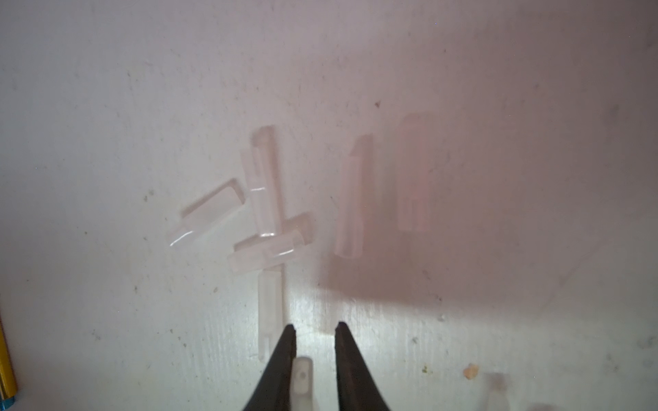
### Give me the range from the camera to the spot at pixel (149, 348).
Its depth is about 15 cm.

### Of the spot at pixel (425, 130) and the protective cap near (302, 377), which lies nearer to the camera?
The protective cap near (302, 377) is nearer.

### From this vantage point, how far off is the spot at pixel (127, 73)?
Estimated at 13 cm.

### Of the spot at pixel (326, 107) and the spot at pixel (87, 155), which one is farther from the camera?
The spot at pixel (87, 155) is the more distant one.

